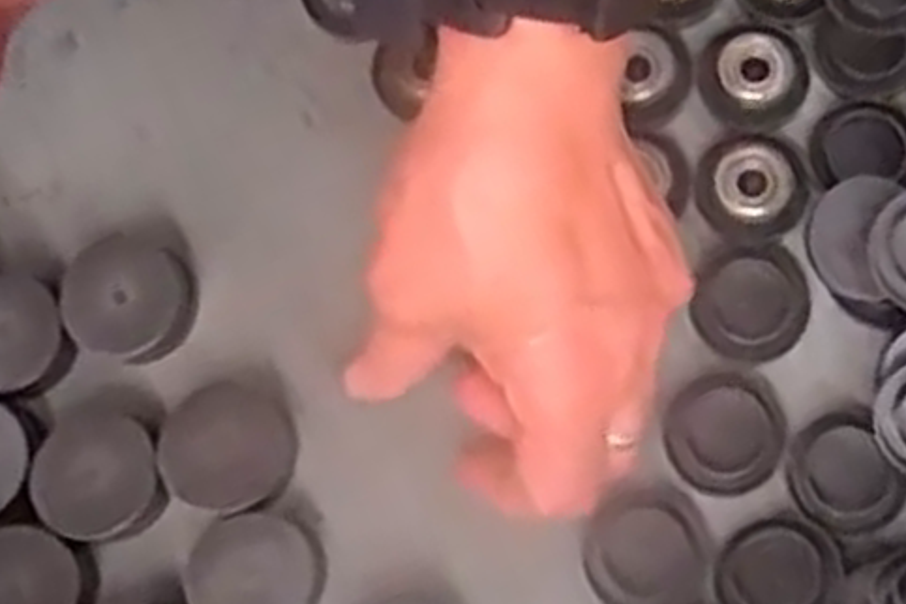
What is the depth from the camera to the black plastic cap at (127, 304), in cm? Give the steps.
Edge pixels: (59, 296), (197, 297)
Actual size across the line of sight ≈ 3.8 cm
Size in the image = √((197 - 59)² + (297 - 296)²) = 138 px
Focal length ≈ 1410 px
Distance from the camera = focal length × actual size / size in the image = 1410 × 3.8 / 138 = 38.8 cm
